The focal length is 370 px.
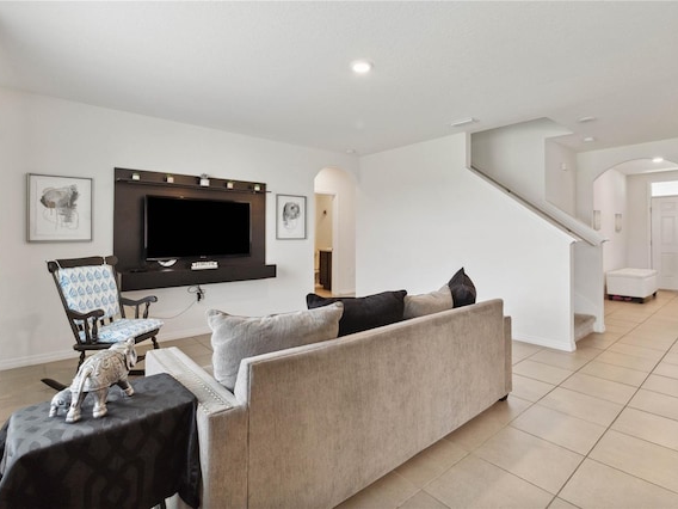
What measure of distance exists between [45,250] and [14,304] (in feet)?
1.79

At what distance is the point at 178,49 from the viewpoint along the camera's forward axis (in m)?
2.67

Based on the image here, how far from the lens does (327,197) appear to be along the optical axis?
8.73m

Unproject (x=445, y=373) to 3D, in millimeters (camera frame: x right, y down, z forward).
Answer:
(621, 689, 2152)

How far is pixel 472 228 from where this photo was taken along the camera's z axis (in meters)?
4.80

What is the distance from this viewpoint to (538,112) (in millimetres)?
3929

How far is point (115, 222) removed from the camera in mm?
4053

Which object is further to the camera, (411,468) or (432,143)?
(432,143)

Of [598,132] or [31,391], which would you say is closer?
[31,391]

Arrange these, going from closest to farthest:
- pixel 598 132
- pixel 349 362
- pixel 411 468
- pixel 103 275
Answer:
pixel 349 362, pixel 411 468, pixel 103 275, pixel 598 132

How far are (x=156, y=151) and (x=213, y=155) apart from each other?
649 mm

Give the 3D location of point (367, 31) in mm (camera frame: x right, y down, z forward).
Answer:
(183, -1438, 2411)

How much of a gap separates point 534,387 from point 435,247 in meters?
2.51

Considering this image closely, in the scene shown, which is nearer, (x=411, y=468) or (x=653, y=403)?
(x=411, y=468)

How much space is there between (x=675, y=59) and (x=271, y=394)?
3.64 m

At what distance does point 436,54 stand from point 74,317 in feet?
11.0

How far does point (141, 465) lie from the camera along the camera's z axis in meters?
1.25

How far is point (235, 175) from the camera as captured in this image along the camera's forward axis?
16.1ft

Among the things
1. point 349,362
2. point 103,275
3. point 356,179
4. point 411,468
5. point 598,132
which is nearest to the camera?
point 349,362

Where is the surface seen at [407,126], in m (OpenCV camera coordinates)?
(0.83, -1.54, 4.48)

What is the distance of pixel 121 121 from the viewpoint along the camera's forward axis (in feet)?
13.3

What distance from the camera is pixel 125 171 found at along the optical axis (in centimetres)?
408

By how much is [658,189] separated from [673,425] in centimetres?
764
